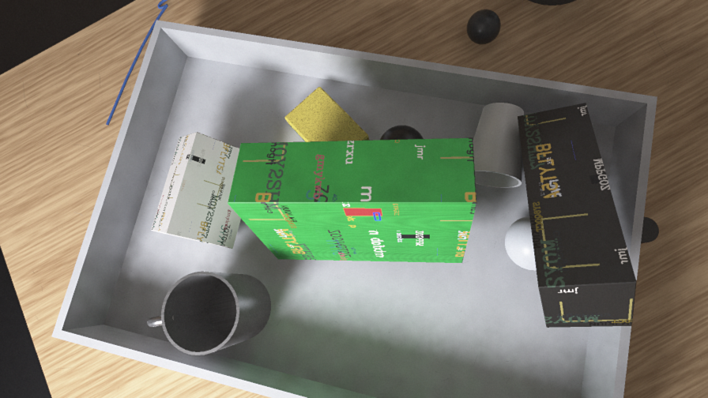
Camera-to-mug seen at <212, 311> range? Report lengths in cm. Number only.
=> 54.7
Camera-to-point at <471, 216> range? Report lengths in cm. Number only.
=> 37.4
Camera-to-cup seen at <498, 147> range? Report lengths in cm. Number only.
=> 48.9
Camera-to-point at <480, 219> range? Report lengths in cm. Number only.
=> 53.8
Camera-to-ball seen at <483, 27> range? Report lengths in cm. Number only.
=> 54.8
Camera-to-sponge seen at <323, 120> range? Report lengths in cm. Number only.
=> 55.9
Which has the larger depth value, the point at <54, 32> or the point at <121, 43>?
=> point at <54, 32>
